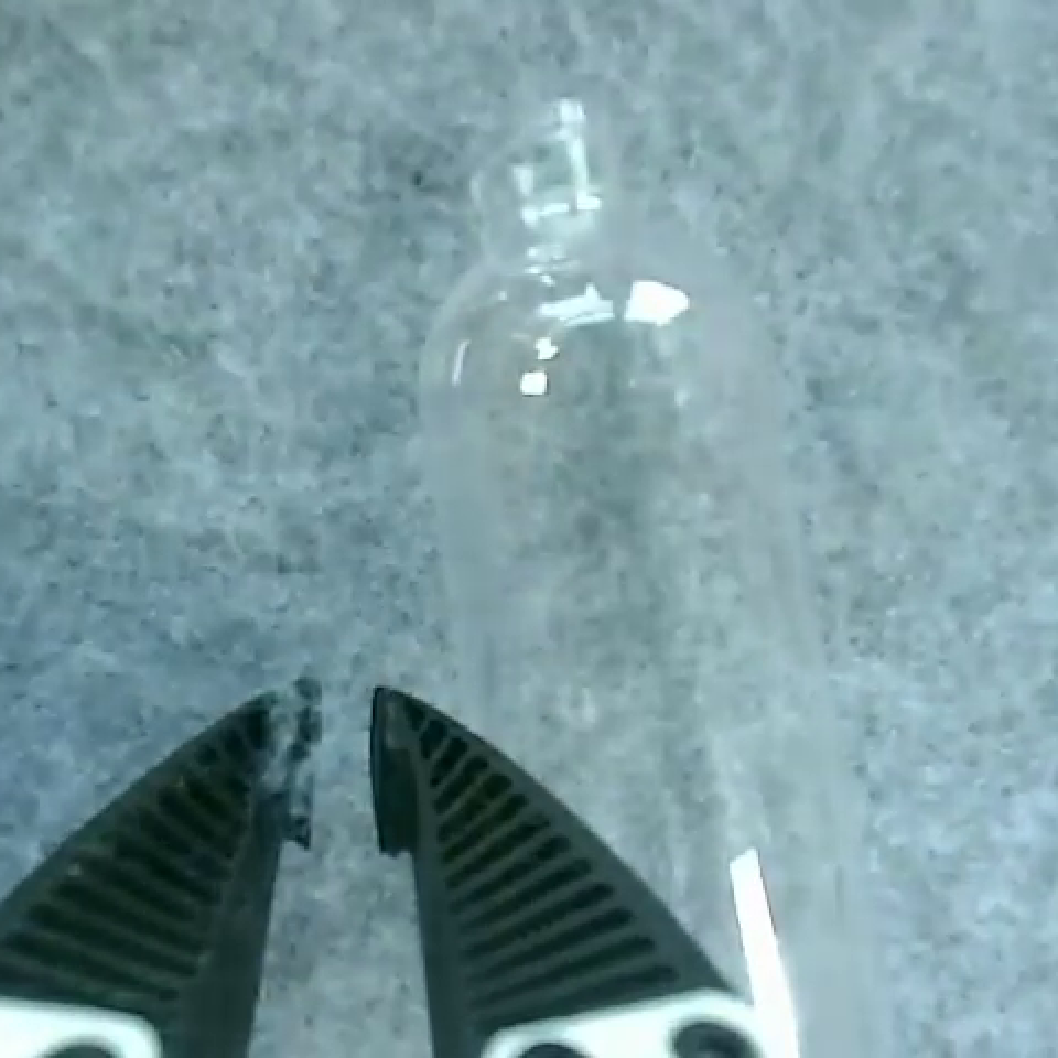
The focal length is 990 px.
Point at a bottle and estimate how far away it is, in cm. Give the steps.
Pixel: (635, 627)
Edges: (453, 630), (801, 562)
Size in pixels = √((801 − 453)² + (630 − 562)²) = 355 px
Physical size ≈ 5.1 cm
Depth = focal length × physical size / size in pixels = 990 × 5.1 / 355 = 14.2 cm
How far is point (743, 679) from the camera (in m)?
0.139
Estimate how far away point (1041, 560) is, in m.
0.147
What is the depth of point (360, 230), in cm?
13.9
